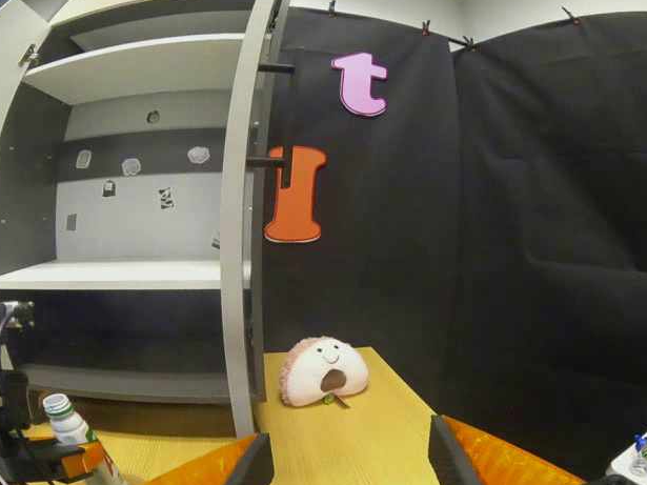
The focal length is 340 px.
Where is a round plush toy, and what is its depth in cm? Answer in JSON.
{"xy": [325, 370], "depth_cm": 71.0}
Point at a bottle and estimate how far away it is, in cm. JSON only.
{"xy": [73, 433], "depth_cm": 23.1}
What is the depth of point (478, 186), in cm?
102.0
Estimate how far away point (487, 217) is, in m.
1.009
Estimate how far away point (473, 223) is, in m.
1.052
